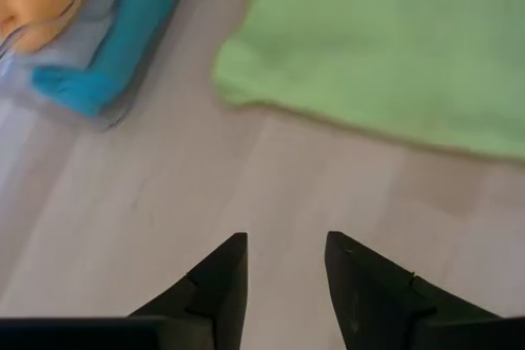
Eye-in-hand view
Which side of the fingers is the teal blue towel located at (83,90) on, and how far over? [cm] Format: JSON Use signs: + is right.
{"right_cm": -13.0}
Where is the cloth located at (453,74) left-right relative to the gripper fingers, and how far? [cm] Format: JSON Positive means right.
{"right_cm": 11.7}
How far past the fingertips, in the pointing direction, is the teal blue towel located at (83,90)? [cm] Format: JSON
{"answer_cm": 15.2}
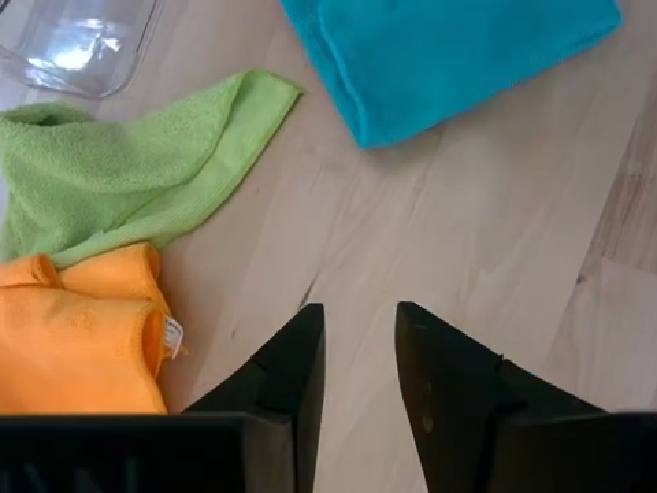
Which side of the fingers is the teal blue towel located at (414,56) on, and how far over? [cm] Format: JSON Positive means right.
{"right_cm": 4.7}
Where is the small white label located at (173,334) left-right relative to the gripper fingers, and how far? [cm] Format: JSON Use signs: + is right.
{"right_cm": -10.3}
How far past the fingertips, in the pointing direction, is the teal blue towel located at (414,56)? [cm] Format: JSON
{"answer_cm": 18.4}
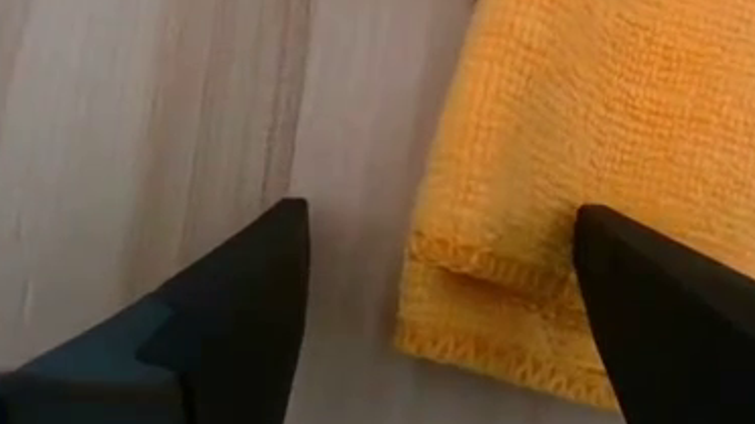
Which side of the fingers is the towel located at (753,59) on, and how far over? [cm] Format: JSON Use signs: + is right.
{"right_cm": 5.7}
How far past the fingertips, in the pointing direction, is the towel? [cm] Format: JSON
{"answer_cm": 2.5}
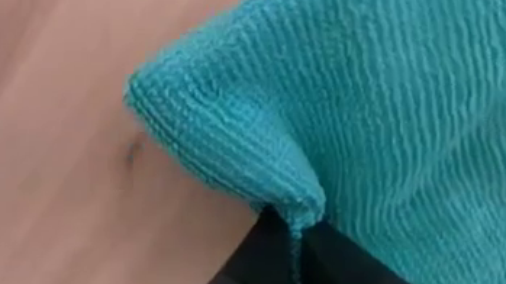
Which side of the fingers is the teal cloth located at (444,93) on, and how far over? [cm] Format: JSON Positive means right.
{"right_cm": 3.2}
